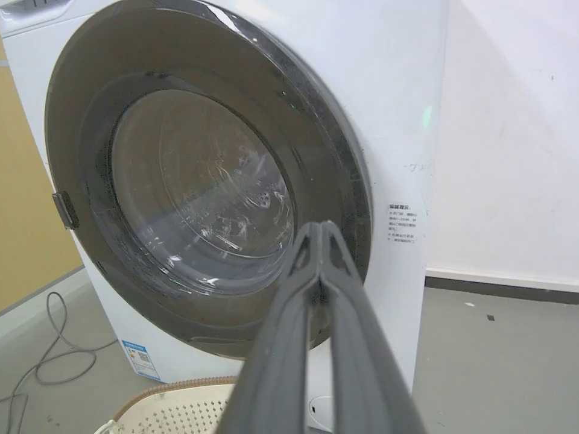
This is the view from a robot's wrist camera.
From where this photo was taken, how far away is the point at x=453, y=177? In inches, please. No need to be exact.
29 in

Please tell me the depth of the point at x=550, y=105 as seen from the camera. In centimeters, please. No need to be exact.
61 cm

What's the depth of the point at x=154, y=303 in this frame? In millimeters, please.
516 mm

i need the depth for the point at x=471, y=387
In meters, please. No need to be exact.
0.60 m

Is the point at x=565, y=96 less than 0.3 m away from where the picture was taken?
No

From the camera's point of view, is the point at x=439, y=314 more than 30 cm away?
Yes

